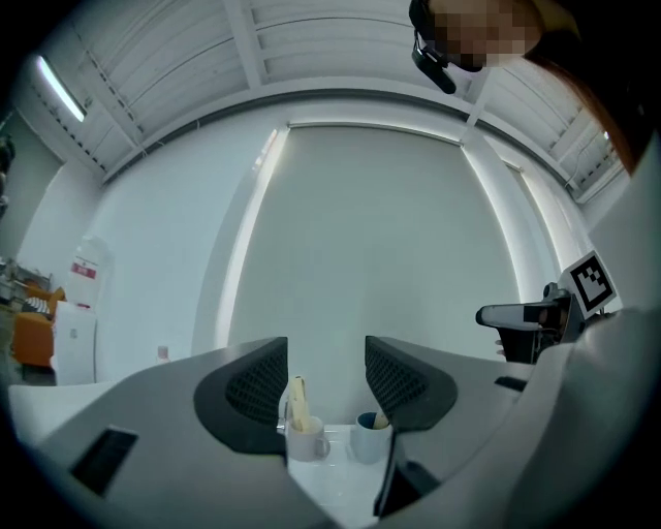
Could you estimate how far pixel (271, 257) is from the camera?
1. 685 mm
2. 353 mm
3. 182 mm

1

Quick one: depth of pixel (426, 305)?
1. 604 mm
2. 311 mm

1

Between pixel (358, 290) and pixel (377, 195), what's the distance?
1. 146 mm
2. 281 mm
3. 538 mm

3

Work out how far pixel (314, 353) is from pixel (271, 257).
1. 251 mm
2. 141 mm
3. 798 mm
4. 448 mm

4

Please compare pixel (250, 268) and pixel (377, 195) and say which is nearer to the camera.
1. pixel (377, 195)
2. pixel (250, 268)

2

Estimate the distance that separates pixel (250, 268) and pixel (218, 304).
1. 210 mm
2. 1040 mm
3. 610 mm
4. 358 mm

1

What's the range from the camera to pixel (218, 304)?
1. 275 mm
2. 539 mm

2

